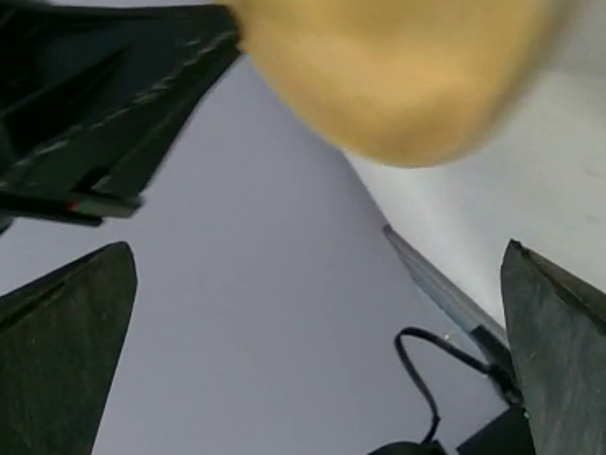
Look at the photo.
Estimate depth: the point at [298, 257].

0.652 meters

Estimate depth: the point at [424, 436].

0.741 meters

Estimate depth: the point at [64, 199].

0.228 meters

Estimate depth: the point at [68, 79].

0.213 meters

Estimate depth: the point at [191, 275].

0.637 meters

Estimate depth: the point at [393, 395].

0.721 meters

